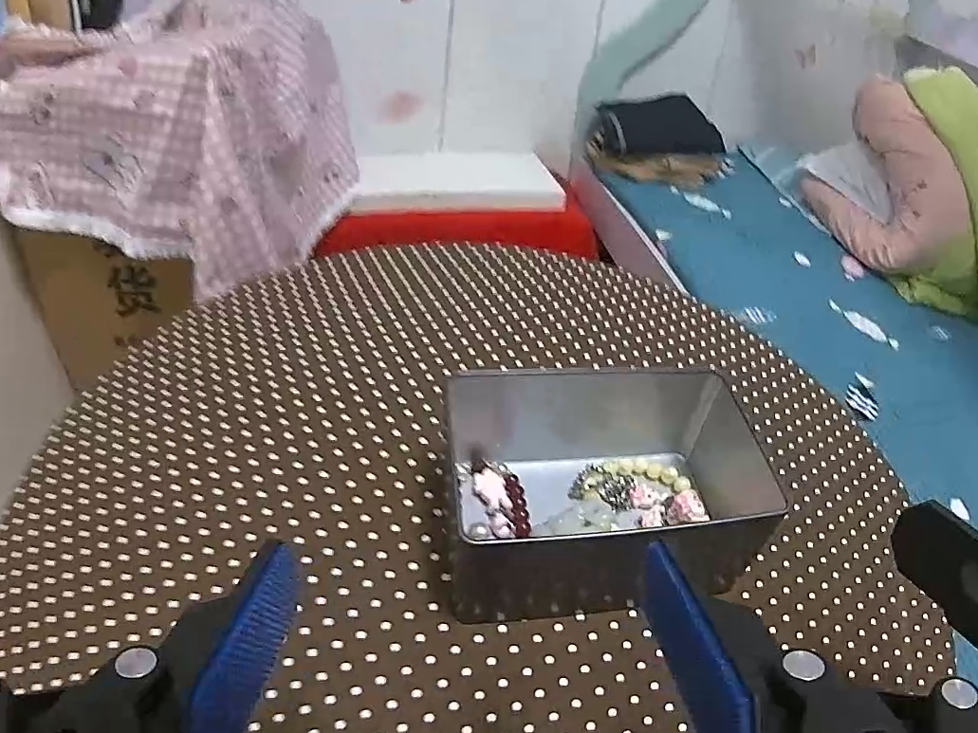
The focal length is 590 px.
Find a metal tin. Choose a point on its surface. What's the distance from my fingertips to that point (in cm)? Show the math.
Where the fingertips would meet: pixel (474, 550), depth ≈ 13.1 cm
Metal tin: pixel (543, 422), depth ≈ 30.3 cm
Forward = object depth − fingertip depth = 30.3 − 13.1 = 17.2 cm
Right of the fingertips ≈ 3.5 cm
Down from the fingertips ≈ -2.2 cm
Total distance = √(forward² + right² + down²) = √(17.2² + 3.5² + (-2.2)²) = 17.7 cm
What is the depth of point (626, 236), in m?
1.310
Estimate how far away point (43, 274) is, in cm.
84.3
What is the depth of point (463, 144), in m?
1.558
